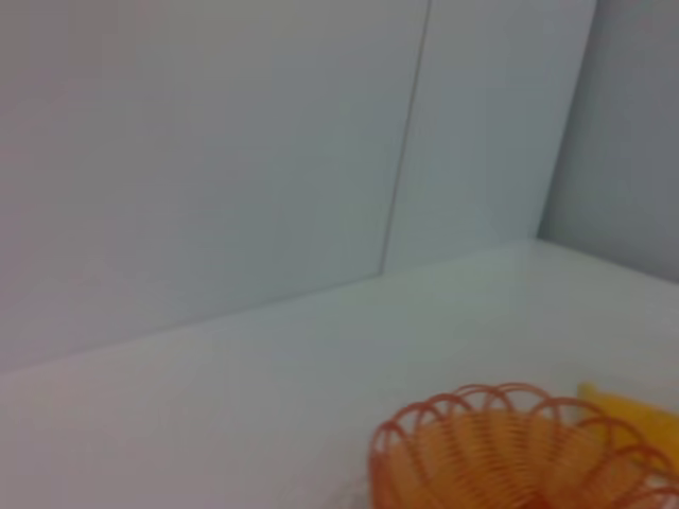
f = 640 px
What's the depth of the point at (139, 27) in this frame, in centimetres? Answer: 39.0cm
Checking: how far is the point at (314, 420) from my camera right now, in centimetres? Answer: 40.8cm
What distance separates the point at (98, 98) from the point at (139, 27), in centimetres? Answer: 4.9cm
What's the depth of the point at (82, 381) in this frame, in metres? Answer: 0.416m
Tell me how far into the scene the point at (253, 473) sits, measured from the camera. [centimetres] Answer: 35.2cm
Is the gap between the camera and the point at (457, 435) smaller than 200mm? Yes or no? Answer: no
